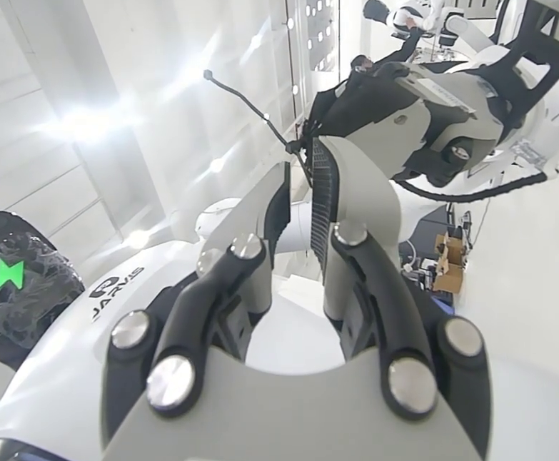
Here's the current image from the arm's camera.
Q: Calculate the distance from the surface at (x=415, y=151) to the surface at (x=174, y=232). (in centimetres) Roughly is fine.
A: Just about 577 cm.
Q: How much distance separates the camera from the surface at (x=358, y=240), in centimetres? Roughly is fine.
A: Estimated at 9 cm.
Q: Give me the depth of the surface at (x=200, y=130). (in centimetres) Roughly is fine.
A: I'd say 556 cm.
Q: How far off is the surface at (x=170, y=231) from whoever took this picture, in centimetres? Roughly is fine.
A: Looks like 551 cm.
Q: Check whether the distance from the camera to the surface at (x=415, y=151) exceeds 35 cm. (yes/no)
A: no
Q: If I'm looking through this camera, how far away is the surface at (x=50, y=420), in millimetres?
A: I'd say 346 mm.
